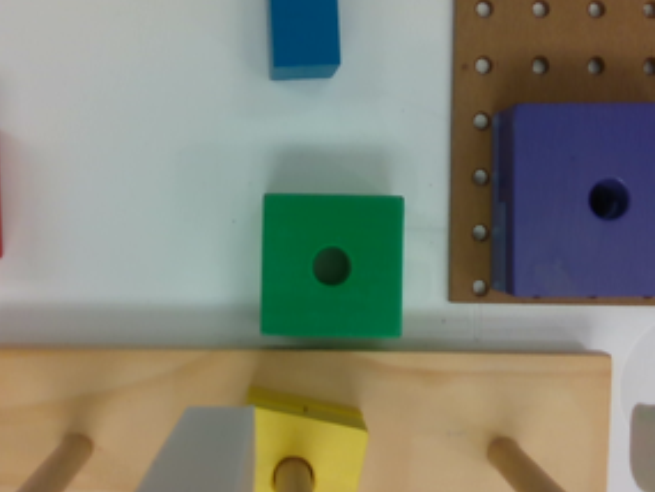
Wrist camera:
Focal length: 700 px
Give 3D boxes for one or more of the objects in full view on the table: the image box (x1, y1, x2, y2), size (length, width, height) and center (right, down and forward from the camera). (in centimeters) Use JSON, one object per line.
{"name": "green block", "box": [262, 193, 404, 338], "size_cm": [5.9, 5.9, 3.0], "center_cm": [0.1, 0.8, 31.1]}

